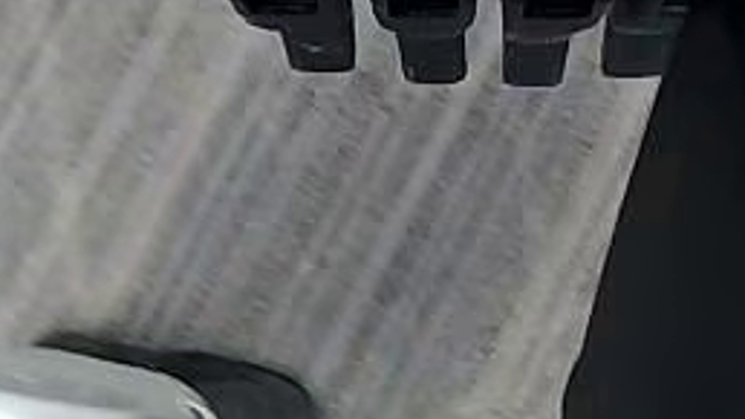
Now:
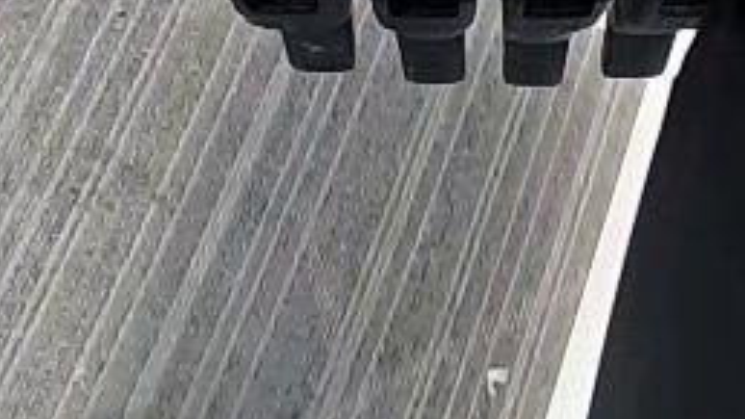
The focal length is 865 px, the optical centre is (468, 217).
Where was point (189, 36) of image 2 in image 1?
out of view
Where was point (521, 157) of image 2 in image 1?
hidden
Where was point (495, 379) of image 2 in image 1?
hidden
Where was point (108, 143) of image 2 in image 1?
hidden
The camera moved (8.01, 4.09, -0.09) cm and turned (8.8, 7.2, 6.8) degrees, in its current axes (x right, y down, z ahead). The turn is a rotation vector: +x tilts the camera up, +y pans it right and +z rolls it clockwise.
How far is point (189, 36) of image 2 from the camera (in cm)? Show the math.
In image 1: out of view, so can't triangulate
Depth by eye: about 63.2 cm
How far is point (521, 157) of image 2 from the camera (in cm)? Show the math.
In image 1: hidden, so can't triangulate
Depth by eye: about 68.4 cm
